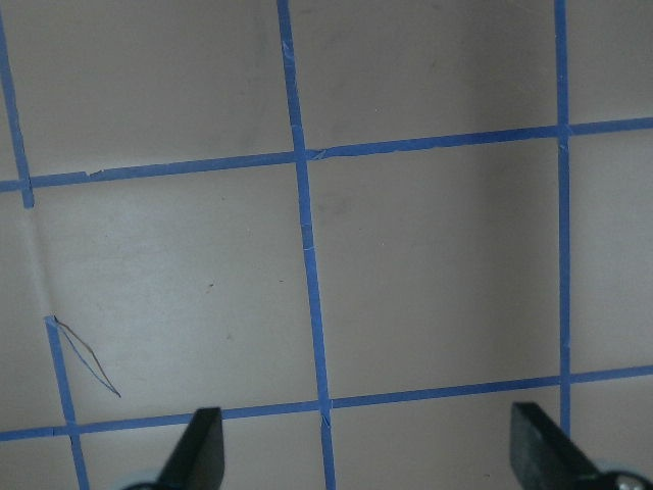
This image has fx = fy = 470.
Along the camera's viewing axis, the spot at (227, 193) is 43 centimeters out.
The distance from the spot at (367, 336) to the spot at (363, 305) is 3 centimeters.
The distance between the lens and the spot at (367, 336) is 46 centimeters.
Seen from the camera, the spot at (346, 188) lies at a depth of 43 centimeters.
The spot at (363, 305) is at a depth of 45 centimeters.
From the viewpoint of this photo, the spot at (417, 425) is 47 centimeters away.
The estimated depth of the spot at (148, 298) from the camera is 44 centimeters.
